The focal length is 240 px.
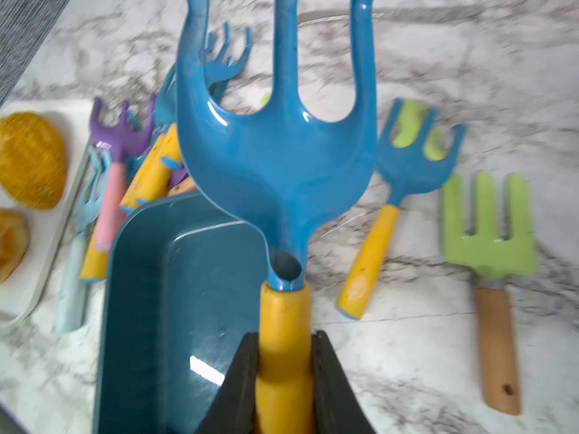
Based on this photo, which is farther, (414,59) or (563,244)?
(414,59)

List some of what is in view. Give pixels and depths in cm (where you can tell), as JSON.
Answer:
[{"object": "green rake", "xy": [489, 241], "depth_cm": 22.5}, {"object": "blue rake", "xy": [280, 166]}]

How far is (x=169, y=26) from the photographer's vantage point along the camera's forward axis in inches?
15.68

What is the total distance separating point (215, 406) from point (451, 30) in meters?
0.403

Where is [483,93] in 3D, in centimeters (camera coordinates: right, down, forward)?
(21.0, -12.5, 26.6)

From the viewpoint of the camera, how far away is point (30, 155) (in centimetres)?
31.7

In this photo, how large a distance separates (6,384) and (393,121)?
53.2 centimetres

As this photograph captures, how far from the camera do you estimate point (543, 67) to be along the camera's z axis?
0.260 m

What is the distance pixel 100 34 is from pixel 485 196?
648 millimetres

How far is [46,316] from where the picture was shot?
0.998 feet

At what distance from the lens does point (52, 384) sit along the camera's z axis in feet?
0.916

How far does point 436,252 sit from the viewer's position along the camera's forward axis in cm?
23.9

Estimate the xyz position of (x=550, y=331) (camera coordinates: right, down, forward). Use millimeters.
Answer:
(214, 88, 208)

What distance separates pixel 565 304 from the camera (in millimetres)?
211

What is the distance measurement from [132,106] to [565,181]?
0.535 meters

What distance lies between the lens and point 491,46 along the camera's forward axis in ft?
0.909

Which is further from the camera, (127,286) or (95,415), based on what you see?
(127,286)
